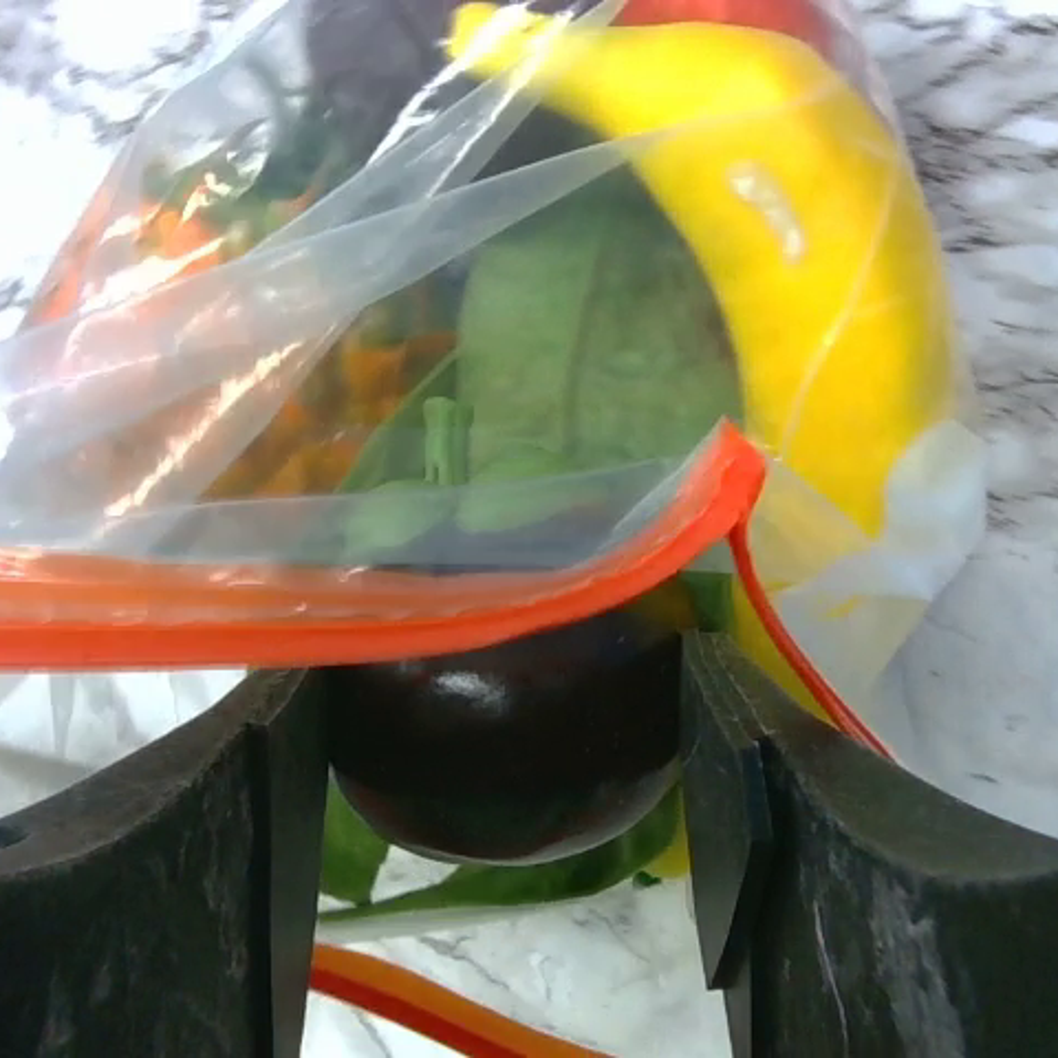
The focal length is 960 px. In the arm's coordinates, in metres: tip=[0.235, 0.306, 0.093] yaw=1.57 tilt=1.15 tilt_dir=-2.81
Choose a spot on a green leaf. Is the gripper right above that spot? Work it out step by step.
Green leaf: pixel (569, 882)
Where the gripper would land: (516, 653)
Error right in the picture ≈ -0.012 m (measured parallel to the ground, though from here the point appears right of the landing spot)
Error up in the picture ≈ -0.041 m
Picture right, in the arm's axes = (cos(yaw), sin(yaw)) = (cos(1.57), sin(1.57)) = (0.001, 1.000)
Picture up, in the arm's axes = (-sin(yaw), cos(yaw)) = (-1.000, 0.001)
Move = error right × picture right + error up × picture up = -0.012 × (0.001, 1.000) + (-0.041) × (-1.000, 0.001) = (0.041, -0.012) m
New position = tip + move = (0.235, 0.306) + (0.041, -0.012) = (0.276, 0.294) m
Distance to move = √(0.041² + (-0.012)²) = 0.043 m
Lined up (within 0.02 m)? 0.043 ≥ 0.02, so no
